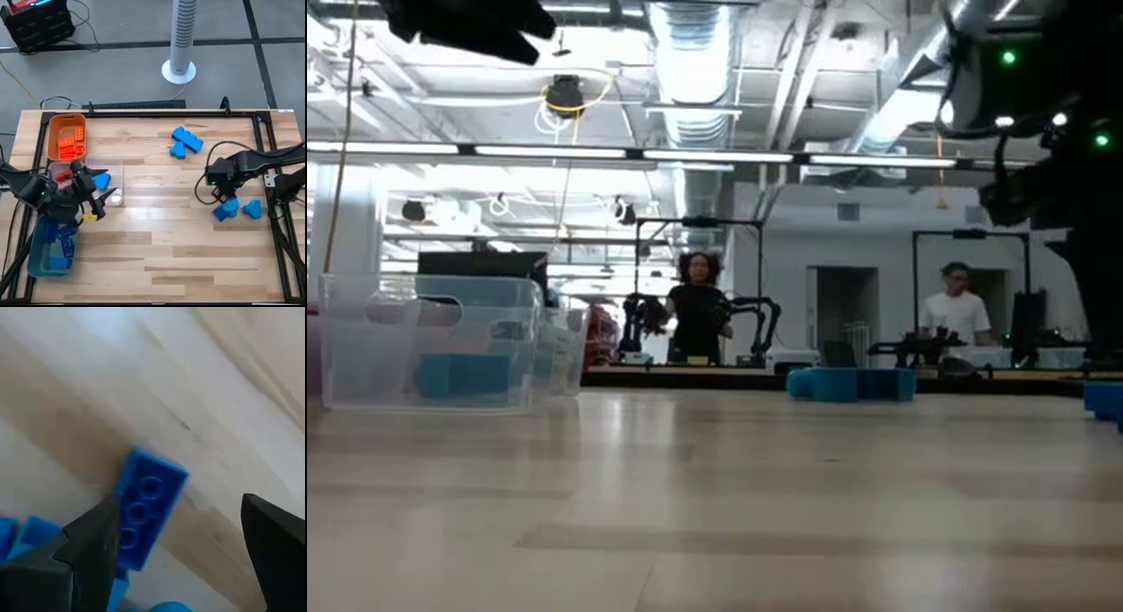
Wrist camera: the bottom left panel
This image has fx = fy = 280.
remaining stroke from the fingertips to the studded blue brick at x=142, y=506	3.7 cm
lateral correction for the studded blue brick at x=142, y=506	1.6 cm left
